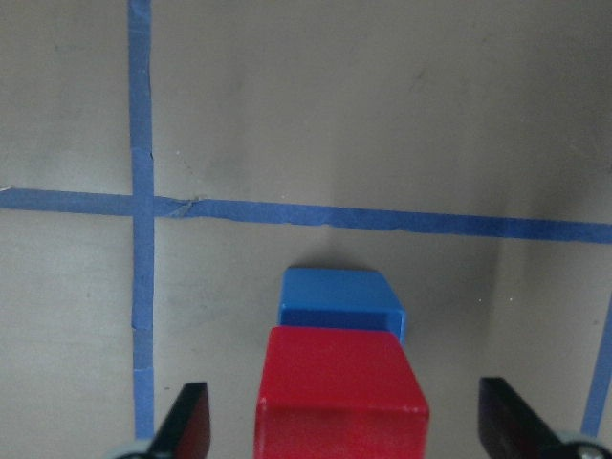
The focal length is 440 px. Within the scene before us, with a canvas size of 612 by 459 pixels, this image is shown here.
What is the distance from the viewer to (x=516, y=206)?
0.213 meters

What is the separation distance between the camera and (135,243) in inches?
8.41

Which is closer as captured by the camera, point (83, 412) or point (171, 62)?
point (171, 62)

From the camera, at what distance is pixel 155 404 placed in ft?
0.759

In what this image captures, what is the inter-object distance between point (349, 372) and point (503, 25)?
0.163 meters

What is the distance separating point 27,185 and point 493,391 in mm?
212

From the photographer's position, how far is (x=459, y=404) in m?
0.234

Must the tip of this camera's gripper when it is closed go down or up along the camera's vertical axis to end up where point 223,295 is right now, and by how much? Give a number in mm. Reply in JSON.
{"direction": "up", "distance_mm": 25}

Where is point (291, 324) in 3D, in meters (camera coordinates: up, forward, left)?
(-0.037, 0.175, 0.007)

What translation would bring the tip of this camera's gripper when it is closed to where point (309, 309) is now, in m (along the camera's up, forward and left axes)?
(0.026, 0.014, 0.011)

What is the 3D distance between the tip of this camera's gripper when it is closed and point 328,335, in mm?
20

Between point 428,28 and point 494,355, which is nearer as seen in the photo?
point 428,28

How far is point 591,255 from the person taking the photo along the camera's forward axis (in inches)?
8.61

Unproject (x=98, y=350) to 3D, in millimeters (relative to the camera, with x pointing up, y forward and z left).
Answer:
(-61, 225, 106)

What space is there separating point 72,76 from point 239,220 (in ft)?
0.320

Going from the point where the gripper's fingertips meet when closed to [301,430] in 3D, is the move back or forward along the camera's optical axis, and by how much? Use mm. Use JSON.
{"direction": "back", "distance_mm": 31}

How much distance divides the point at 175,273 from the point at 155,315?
0.96 inches

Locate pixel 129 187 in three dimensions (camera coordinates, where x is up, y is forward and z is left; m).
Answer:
(0.019, 0.208, 0.083)

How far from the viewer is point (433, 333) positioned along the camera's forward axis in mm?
226

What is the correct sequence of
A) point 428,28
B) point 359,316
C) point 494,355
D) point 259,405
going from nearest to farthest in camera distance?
point 259,405 → point 359,316 → point 428,28 → point 494,355

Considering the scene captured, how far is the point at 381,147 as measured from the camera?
206 millimetres

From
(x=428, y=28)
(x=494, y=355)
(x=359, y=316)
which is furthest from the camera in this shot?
(x=494, y=355)

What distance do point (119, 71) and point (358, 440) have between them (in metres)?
0.178

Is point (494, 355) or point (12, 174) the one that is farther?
point (494, 355)

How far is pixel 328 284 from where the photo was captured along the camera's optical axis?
198 millimetres

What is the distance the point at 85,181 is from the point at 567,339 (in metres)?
0.251

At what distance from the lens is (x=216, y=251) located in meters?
0.215
